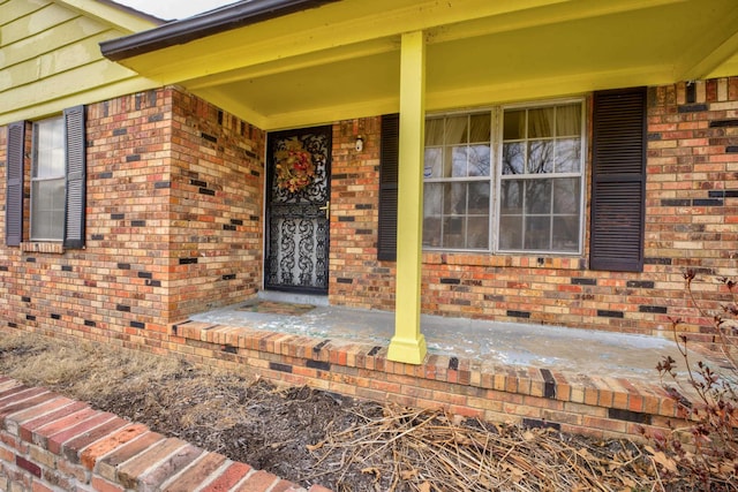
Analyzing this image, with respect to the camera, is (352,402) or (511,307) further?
(511,307)

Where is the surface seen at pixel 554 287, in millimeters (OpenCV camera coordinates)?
(1651, 370, 2896)

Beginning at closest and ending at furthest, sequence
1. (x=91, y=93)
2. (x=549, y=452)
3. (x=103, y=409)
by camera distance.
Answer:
1. (x=549, y=452)
2. (x=103, y=409)
3. (x=91, y=93)

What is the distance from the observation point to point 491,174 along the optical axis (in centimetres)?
311

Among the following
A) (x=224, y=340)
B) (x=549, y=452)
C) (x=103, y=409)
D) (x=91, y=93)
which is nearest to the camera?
(x=549, y=452)

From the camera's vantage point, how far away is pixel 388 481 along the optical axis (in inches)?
61.6

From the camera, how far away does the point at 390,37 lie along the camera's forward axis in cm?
219

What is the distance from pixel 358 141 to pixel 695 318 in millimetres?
3302

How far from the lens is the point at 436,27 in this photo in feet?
6.80

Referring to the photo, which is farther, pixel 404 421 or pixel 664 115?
pixel 664 115

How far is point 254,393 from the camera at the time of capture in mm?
2350

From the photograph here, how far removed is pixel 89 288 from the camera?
10.7 feet

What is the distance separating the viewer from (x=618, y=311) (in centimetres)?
274

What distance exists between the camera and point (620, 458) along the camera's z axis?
1677mm

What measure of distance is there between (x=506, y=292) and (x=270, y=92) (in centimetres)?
301

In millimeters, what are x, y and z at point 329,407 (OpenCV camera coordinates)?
(-266, 1079, 2170)

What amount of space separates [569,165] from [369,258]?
2062mm

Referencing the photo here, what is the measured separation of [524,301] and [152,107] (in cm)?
380

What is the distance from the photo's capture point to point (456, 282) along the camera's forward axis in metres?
3.14

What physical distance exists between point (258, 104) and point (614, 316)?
400cm

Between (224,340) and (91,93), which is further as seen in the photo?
(91,93)

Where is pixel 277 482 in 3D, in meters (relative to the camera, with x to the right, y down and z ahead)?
(-0.37, 0.94, 1.29)

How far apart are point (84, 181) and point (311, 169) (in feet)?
7.36
